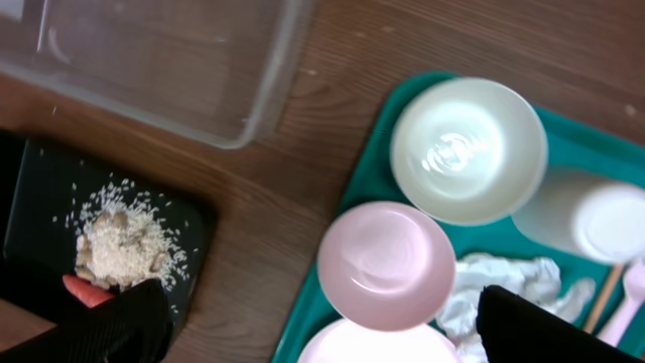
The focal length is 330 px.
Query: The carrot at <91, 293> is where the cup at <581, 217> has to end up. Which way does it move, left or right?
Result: left
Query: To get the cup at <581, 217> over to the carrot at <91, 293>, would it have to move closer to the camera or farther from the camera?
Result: farther
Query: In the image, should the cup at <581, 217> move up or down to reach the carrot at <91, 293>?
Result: down
